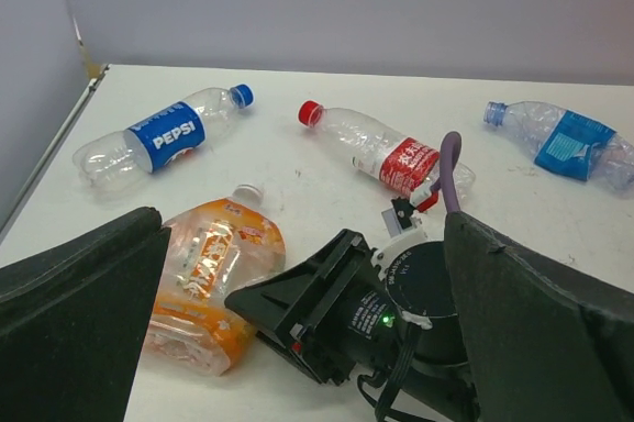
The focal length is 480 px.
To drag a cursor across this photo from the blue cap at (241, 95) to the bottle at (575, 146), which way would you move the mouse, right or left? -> Right.
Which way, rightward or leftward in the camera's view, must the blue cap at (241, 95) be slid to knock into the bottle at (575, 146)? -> Rightward.
